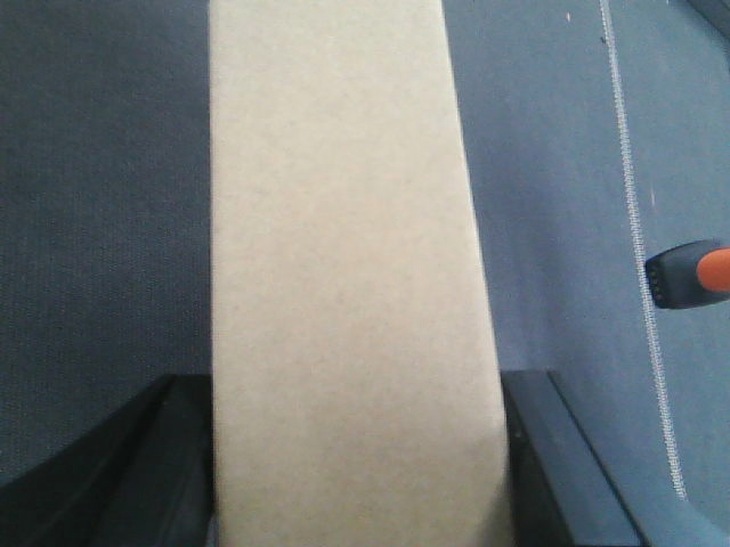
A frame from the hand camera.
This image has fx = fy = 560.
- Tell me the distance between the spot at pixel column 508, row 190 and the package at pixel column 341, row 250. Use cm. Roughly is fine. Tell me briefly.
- Approximately 41 cm.
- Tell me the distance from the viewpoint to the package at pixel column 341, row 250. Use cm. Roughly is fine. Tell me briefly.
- About 9 cm.
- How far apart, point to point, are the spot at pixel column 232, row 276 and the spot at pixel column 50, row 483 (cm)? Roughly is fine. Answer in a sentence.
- That's roughly 3 cm.
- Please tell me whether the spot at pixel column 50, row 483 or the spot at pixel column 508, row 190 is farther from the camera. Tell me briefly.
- the spot at pixel column 508, row 190
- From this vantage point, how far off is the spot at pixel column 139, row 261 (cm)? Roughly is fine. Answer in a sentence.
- It's roughly 25 cm from the lens.
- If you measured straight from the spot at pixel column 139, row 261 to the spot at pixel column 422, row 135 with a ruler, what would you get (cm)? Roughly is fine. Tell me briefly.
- Close to 19 cm.
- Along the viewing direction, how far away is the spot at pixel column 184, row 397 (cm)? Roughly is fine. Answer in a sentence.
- The camera is 9 cm from the spot at pixel column 184, row 397.
